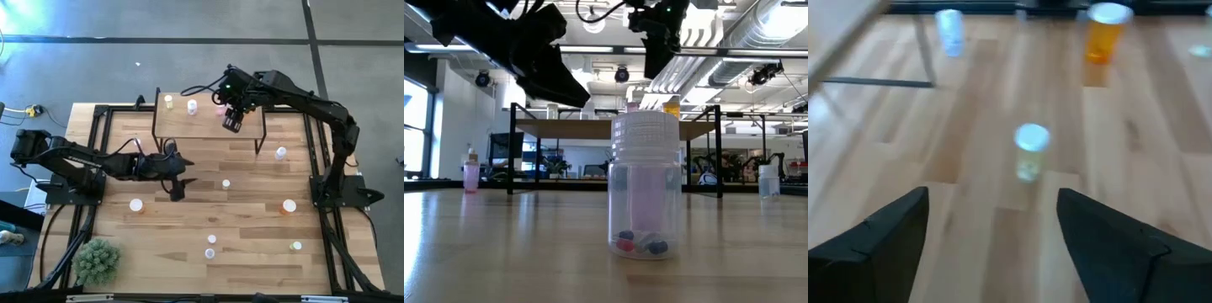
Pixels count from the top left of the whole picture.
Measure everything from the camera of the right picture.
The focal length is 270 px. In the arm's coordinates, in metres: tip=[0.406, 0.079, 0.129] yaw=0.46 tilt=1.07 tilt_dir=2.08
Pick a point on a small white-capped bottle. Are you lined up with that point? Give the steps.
Small white-capped bottle: at (1031, 151)
Going straight down, the gripper lands at: (1005, 294)
Offset right in the picture ≈ 0.031 m
Offset up in the picture ≈ 0.099 m
Picture right, in the arm's axes = (cos(yaw), sin(yaw)) = (cos(0.46), sin(0.46)) = (0.896, 0.444)
Picture up, in the arm's axes = (-sin(yaw), cos(yaw)) = (-0.444, 0.896)
Move = offset right × picture right + offset up × picture up = 0.031 × (0.896, 0.444) + 0.099 × (-0.444, 0.896) = (-0.016, 0.102) m
Goal = tip + move = (0.406, 0.079) + (-0.016, 0.102) = (0.390, 0.181) m
Distance to move = √((-0.016)² + 0.102²) = 0.103 m
Lined up (within 0.02 m)? 0.103 ≥ 0.02, so no
